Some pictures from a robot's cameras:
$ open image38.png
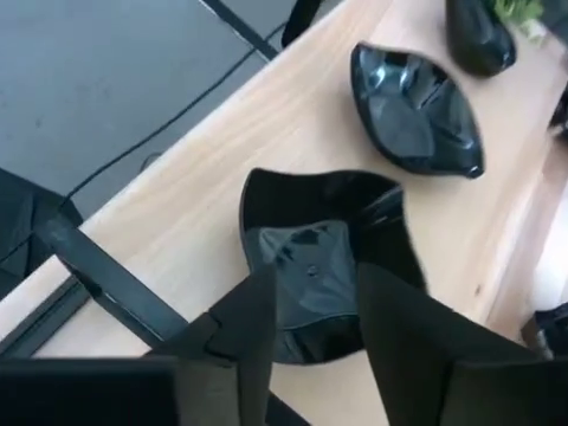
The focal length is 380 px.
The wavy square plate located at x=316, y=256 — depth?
Approximately 19.4 cm
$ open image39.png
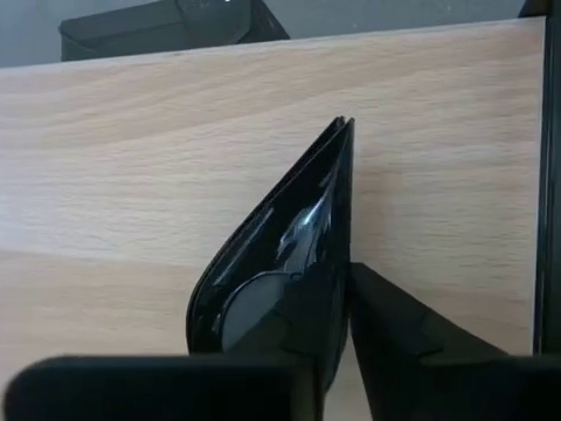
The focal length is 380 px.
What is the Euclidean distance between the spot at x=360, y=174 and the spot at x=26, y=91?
Approximately 16.1 cm
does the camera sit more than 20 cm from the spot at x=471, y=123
No
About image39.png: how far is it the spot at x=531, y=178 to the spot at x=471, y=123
Approximately 2.4 cm
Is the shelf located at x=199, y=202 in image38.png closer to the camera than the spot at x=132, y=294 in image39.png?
No
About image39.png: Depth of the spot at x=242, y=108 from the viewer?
Approximately 14.1 cm
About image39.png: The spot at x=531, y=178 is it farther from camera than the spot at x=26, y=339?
No
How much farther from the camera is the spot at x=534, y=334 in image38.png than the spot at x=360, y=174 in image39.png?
28.2 cm
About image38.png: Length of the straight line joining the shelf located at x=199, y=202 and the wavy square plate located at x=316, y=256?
Approximately 6.7 cm
